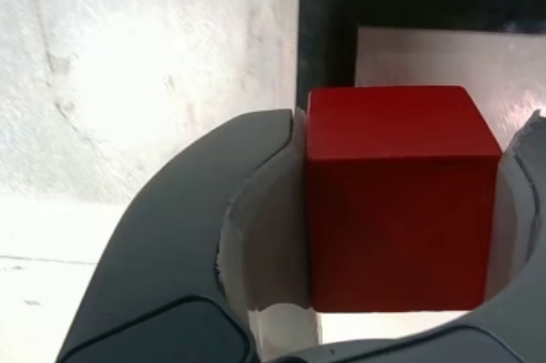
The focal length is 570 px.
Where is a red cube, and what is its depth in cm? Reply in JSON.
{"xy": [401, 158], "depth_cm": 10.6}
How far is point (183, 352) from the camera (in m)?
0.07
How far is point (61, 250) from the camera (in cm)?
20.9
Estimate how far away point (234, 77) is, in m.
0.18
